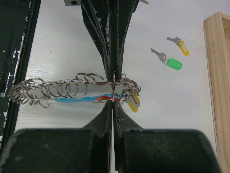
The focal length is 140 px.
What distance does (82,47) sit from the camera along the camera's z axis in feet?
0.97

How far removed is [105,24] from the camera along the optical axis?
0.11 metres

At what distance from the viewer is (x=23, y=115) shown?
23.4 cm

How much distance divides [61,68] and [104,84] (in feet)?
0.52

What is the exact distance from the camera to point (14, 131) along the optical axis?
0.740 feet

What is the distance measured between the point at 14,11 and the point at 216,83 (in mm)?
529

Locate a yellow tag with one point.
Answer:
[134, 109]

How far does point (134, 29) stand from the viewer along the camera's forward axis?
360 millimetres

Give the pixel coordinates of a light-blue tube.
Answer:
[73, 100]

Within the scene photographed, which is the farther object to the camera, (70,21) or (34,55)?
(70,21)

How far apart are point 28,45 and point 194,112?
16.89 inches

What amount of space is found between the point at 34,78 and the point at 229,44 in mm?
637

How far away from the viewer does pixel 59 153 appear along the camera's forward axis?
30mm

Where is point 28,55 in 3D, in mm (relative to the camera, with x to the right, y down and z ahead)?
(-158, -58, 254)

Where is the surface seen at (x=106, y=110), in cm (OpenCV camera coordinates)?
(-0.6, 1.8, 11.1)

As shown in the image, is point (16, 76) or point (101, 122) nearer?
point (101, 122)

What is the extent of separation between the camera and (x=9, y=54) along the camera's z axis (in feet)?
0.79

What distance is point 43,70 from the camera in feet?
0.85

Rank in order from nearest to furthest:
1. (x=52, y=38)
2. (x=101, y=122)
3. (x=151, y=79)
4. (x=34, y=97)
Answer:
(x=101, y=122), (x=34, y=97), (x=52, y=38), (x=151, y=79)
